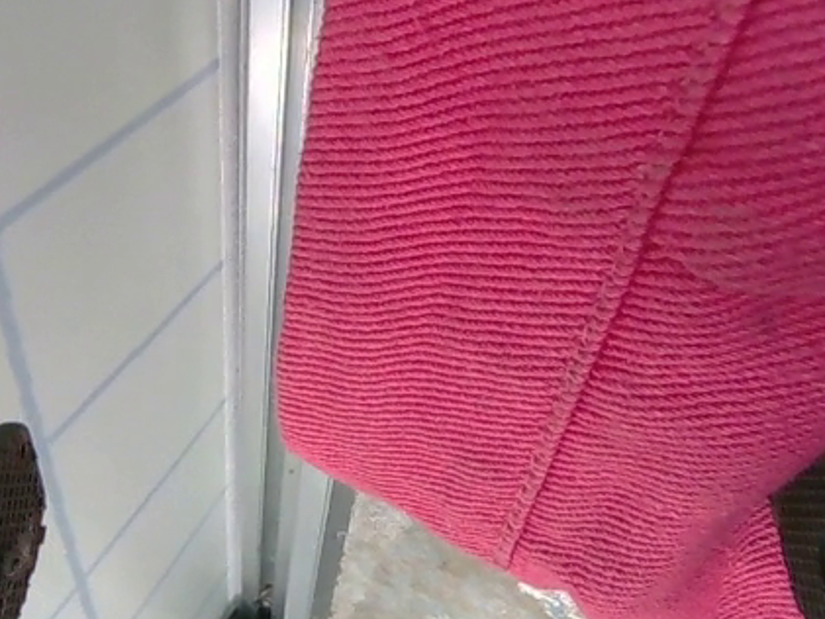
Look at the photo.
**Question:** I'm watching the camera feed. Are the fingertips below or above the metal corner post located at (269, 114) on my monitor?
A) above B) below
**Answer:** B)

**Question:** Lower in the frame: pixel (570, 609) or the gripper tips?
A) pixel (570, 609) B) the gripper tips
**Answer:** A)

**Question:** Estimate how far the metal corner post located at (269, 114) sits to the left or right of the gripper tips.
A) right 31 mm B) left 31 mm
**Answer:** B)

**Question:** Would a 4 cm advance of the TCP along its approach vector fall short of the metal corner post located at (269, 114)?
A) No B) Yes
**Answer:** B)

